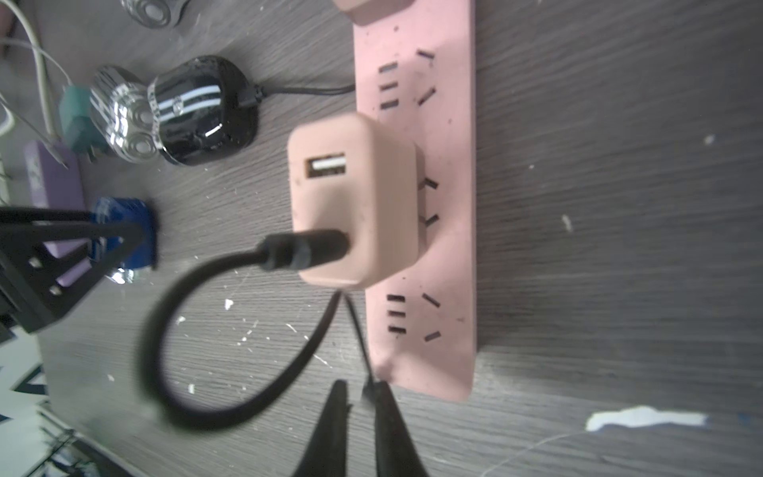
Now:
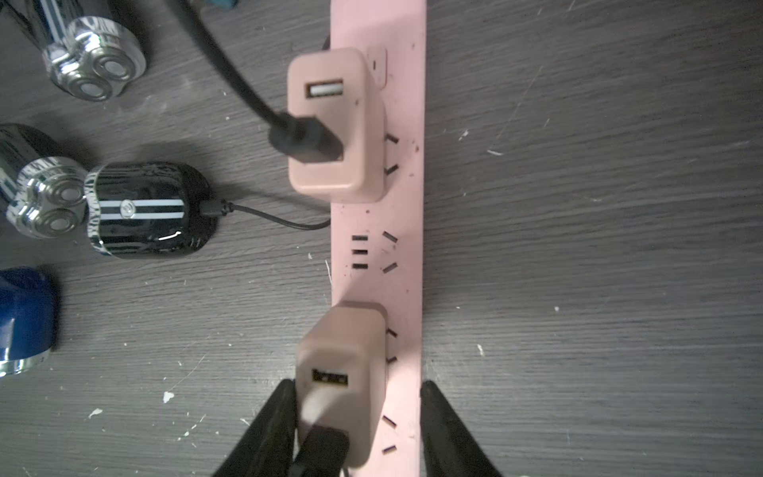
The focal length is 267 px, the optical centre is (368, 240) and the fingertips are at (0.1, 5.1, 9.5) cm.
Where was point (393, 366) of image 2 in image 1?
[433, 229]
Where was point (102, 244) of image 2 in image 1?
[166, 151]
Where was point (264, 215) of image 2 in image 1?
[295, 90]
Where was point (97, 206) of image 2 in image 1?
[157, 110]
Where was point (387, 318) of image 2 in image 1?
[423, 164]
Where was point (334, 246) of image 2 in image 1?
[358, 87]
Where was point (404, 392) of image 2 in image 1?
[448, 261]
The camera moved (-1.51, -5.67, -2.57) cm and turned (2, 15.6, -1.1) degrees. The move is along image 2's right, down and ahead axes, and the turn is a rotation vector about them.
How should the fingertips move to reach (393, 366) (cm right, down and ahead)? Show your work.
Same point in image 1: (433, 229)
Lens distortion: small
Without the rotation = (433, 229) rotated by (-2, -15.6, 1.1) degrees = (359, 239)
Parallax in y = 239 - 366 = -127 px
Pixels from centre = 239 - 240 = -1 px
Depth = (focal length * move down - pixels from centre * move ahead) / parallax = (267 * (-5.67) - (-1) * (-2.57)) / (-127) = (-1513.89 - 2.57) / (-127) = -1516.46 / (-127) = 11.9 cm
Right of the camera ≈ 1.1 cm
Down from the camera ≈ 5.2 cm
Offset = (right, down, depth) - fingertips = (1.1, 5.2, 11.9) - (0.1, 5.1, 9.5) = (1.0, 0.1, 2.4) cm
Is that point where the fingertips would close? no
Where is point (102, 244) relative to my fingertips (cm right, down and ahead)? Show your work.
Same point in image 1: (166, 151)
Lens distortion: small
Without the rotation = (166, 151) rotated by (-2, -15.6, 1.1) degrees = (24, 130)
Parallax in y = 130 - 244 = -114 px
Pixels from centre = 130 - 240 = -110 px
Depth = (focal length * move down - pixels from centre * move ahead) / parallax = (267 * (-5.67) - (-110) * (-2.57)) / (-114) = (-1513.89 - 282.7) / (-114) = -1796.59 / (-114) = 15.8 cm
Right of the camera = (x - centre x) * depth / focal length = (102 - 368) * 15.8 / 267 = -15.7 cm
Down from the camera = (y - centre y) * depth / focal length = (244 - 240) * 15.8 / 267 = 0.2 cm
Offset = (right, down, depth) - fingertips = (-15.7, 0.2, 15.8) - (0.1, 5.1, 9.5) = (-15.8, -4.9, 6.3) cm
Is that point where the fingertips would close? no
